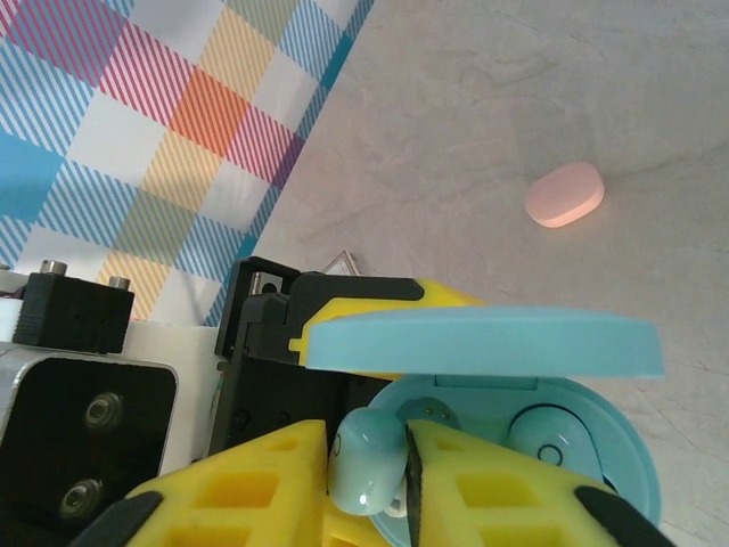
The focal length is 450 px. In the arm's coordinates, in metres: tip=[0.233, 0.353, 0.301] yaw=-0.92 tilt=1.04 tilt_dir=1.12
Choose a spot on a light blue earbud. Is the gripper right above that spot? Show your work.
Light blue earbud: at (368, 458)
Spot straight below the gripper: (366, 443)
Gap right in the picture ≈ 0.005 m
Gap up in the picture ≈ -0.003 m
Picture right, in the arm's axes = (cos(yaw), sin(yaw)) = (cos(-0.92), sin(-0.92)) = (0.606, -0.796)
Picture up, in the arm's axes = (-sin(yaw), cos(yaw)) = (0.796, 0.606)
Move = gap right × picture right + gap up × picture up = 0.005 × (0.606, -0.796) + (-0.003) × (0.796, 0.606) = (0.001, -0.006) m
Target = tip + move = (0.233, 0.353) + (0.001, -0.006) = (0.234, 0.347) m
Distance to move = √(0.001² + (-0.006)²) = 0.006 m
Lined up (within 0.02 m)? 0.006 < 0.02, so yes
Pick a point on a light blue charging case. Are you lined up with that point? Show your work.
Light blue charging case: at (490, 365)
Spot straight below the gripper: (366, 443)
Gap right in the picture ≈ 0.037 m
Gap up in the picture ≈ 0.007 m
Picture right, in the arm's axes = (cos(yaw), sin(yaw)) = (cos(-0.92), sin(-0.92)) = (0.606, -0.796)
Picture up, in the arm's axes = (-sin(yaw), cos(yaw)) = (0.796, 0.606)
Move = gap right × picture right + gap up × picture up = 0.037 × (0.606, -0.796) + 0.007 × (0.796, 0.606) = (0.028, -0.025) m
Target = tip + move = (0.233, 0.353) + (0.028, -0.025) = (0.261, 0.328) m
Distance to move = √(0.028² + (-0.025)²) = 0.038 m
Lined up (within 0.02 m)? 0.038 ≥ 0.02, so no
